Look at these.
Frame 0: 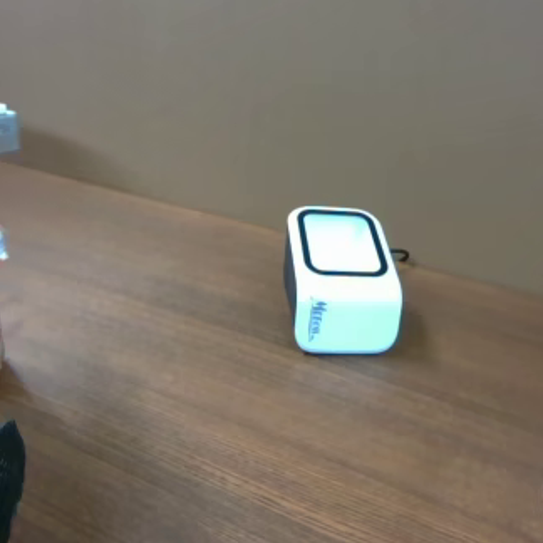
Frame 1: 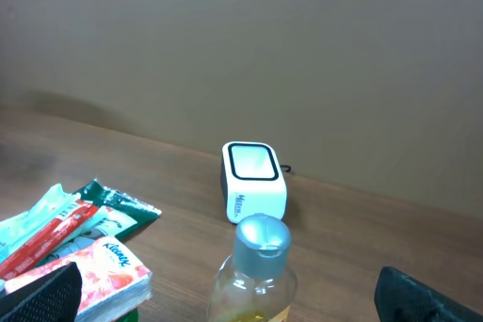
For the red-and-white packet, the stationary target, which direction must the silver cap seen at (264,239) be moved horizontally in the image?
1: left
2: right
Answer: 1
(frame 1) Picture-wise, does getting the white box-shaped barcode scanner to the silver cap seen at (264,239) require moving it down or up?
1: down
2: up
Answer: 1
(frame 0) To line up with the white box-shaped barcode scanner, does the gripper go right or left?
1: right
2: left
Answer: 1
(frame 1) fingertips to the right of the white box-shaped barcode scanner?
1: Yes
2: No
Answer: 2
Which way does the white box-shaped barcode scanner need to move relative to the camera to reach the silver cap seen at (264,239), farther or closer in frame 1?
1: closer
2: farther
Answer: 1
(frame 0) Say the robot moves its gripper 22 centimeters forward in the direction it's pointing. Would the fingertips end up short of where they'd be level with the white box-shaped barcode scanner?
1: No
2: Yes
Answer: 2
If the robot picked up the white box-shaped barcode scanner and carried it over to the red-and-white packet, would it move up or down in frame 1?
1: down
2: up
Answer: 1
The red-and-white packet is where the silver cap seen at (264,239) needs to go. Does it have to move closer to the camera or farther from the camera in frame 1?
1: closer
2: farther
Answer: 2
